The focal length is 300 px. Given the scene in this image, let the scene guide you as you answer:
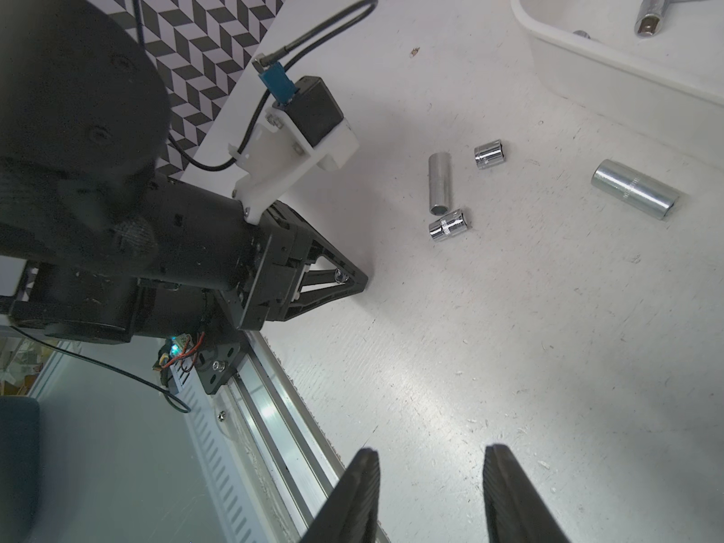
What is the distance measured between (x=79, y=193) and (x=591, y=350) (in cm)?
25.4

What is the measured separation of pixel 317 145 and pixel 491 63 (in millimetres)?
177

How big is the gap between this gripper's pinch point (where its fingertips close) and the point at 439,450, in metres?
0.129

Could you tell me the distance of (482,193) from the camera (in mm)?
230

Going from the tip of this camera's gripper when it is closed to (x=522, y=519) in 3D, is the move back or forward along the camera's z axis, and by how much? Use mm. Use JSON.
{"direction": "back", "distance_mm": 35}

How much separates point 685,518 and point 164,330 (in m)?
0.423

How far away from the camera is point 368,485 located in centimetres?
7.6

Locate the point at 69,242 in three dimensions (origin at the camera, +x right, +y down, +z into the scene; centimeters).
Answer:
(-11.8, -1.1, 14.3)

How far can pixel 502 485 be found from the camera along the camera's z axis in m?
0.067

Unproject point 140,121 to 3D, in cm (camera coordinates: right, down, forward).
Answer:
(-7.8, -5.0, 12.4)

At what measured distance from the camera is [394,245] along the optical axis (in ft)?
0.869

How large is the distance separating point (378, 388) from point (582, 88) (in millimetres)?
243

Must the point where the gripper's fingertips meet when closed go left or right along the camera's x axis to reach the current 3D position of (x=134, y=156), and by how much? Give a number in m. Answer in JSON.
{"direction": "left", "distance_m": 0.099}

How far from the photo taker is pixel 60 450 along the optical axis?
1.598 ft

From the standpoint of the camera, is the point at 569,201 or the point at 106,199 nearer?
the point at 106,199

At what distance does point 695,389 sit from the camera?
0.438 ft

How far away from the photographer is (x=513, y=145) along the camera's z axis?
0.740 ft

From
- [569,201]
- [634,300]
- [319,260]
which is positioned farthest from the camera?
[319,260]

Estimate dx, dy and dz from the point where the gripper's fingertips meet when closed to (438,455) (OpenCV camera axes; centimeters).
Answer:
(3.5, 6.4, 10.8)

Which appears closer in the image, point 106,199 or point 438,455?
point 106,199

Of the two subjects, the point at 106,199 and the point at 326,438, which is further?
the point at 326,438

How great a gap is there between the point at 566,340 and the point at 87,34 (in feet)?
0.819

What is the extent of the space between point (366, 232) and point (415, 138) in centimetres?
9.5

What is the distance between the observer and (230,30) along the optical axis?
1.703 feet

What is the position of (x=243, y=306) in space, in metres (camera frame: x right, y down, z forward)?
(-0.073, 0.021, 0.204)

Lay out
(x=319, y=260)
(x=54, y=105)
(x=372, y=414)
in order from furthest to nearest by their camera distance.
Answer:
(x=319, y=260), (x=372, y=414), (x=54, y=105)

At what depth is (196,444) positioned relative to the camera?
339mm
